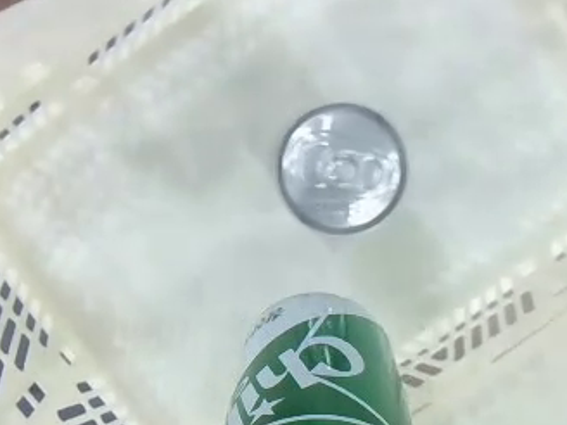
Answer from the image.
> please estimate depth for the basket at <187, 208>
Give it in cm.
Maybe 36.7cm.
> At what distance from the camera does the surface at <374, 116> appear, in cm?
Maybe 23.5cm.
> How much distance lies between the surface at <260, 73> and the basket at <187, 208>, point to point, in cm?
About 8.9cm.
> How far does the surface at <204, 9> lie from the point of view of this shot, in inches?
About 13.7in.
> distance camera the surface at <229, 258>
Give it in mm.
Roughly 372mm from the viewpoint.
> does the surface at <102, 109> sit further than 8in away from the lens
Yes
